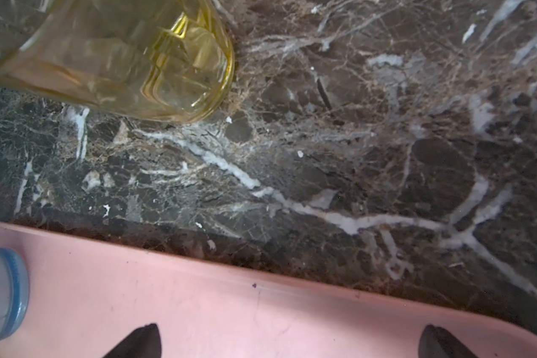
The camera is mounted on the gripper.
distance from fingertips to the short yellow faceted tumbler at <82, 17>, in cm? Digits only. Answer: 11.0
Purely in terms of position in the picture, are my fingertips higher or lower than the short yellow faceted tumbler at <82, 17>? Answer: lower
